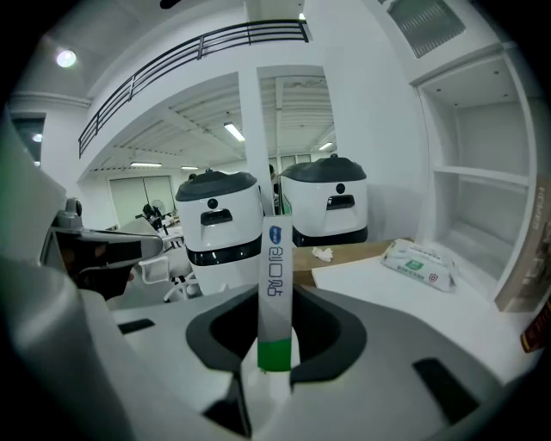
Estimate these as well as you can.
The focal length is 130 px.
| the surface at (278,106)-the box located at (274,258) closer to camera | the box located at (274,258) |
